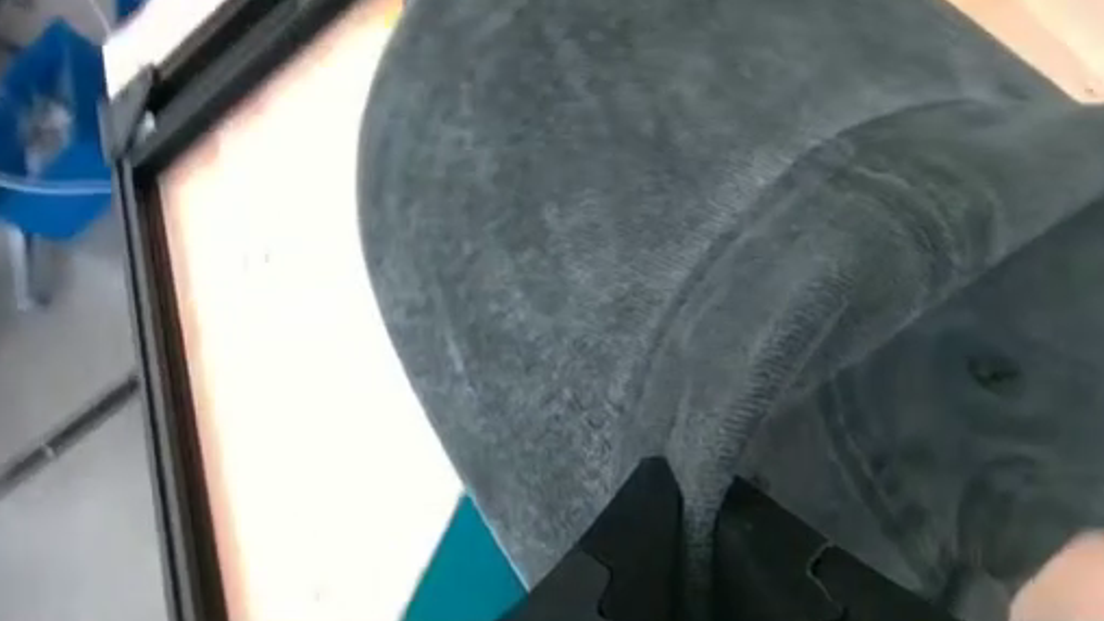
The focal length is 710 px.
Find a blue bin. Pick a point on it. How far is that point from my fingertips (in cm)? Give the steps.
Where the fingertips would meet: at (686, 498), depth ≈ 11.0 cm
Blue bin: at (53, 74), depth ≈ 249.5 cm
Forward = object depth - fingertip depth = 249.5 - 11.0 = 238.5 cm
Right of the fingertips ≈ -204.6 cm
Down from the fingertips ≈ -109.7 cm
Total distance = √(forward² + right² + down²) = √(238.5² + (-204.6)² + (-109.7)²) = 332.8 cm
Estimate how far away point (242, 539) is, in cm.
39.1
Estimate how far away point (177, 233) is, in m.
0.494
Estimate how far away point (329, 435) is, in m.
0.382
